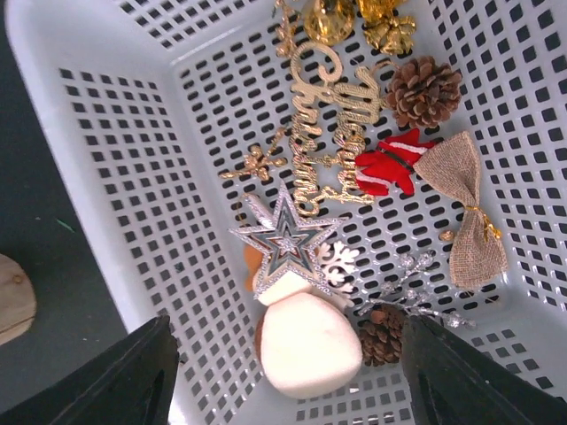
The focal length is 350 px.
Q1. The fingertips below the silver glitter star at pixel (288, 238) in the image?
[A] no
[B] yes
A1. B

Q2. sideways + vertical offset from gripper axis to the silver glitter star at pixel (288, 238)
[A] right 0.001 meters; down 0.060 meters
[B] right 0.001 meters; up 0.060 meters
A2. A

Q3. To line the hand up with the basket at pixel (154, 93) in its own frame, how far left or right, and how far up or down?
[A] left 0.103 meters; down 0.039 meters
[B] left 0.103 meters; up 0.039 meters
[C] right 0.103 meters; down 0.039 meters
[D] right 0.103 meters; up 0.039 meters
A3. B

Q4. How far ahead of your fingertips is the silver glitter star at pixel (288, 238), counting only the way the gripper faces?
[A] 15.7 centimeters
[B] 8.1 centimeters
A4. A

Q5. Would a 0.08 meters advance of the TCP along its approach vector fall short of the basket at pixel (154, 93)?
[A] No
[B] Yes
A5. B

